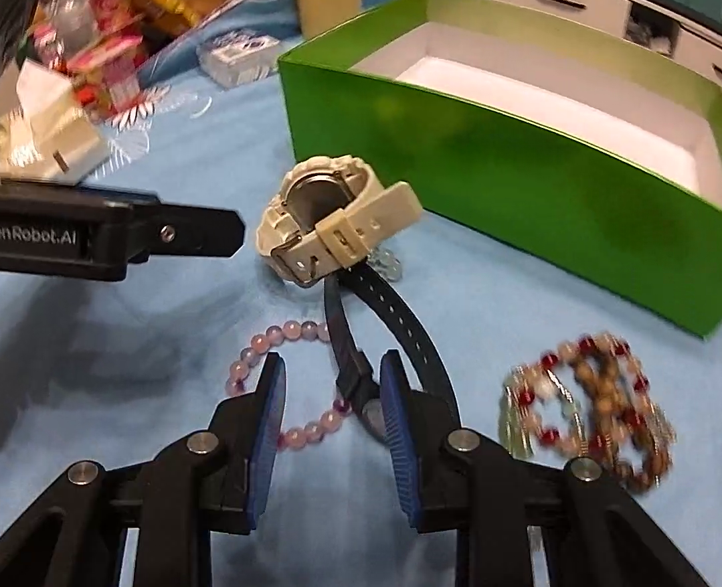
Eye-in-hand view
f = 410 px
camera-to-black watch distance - 7 inches.
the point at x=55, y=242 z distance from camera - 3 inches.
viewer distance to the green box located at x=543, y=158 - 6 inches.
